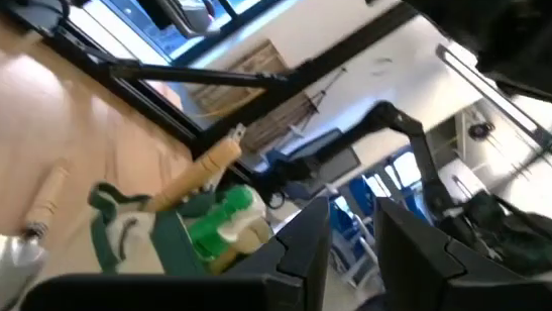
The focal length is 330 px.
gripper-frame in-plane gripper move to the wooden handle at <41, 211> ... 0.260 metres to the left, 0.092 metres down
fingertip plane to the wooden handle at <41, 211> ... 0.157 metres
